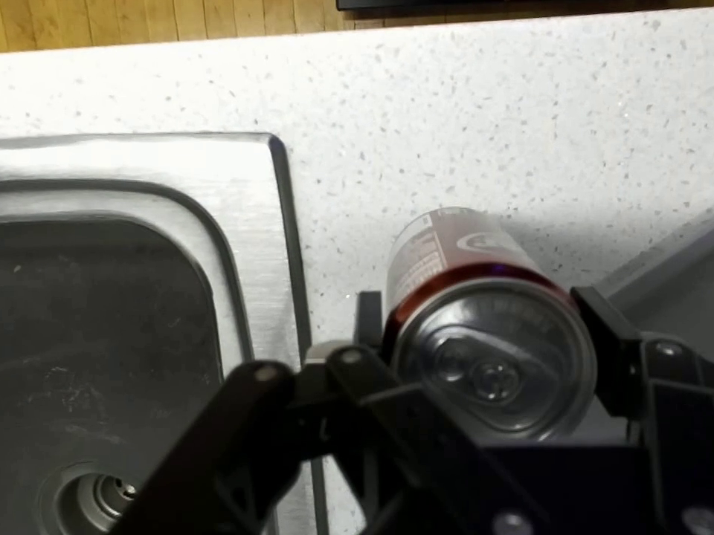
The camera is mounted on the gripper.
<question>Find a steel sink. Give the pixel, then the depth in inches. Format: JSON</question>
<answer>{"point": [261, 238], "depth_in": 10.6}</answer>
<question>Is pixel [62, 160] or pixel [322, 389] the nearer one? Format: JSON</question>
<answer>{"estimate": "pixel [322, 389]"}</answer>
